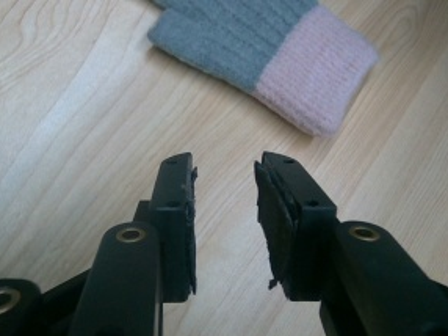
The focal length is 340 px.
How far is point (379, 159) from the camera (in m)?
0.213
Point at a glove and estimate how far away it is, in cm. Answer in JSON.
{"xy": [278, 47], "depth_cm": 20.3}
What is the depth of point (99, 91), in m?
0.179
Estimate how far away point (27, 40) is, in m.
0.176
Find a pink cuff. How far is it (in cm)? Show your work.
Pixel: (325, 58)
Edge pixels: (280, 45), (353, 97)
Size in pixels = √((353 − 280)² + (97 − 45)²) = 90 px
Real size ≈ 5.4 cm
Depth = focal length × real size ÷ size in pixels = 340 × 5.4 ÷ 90 = 20.4 cm
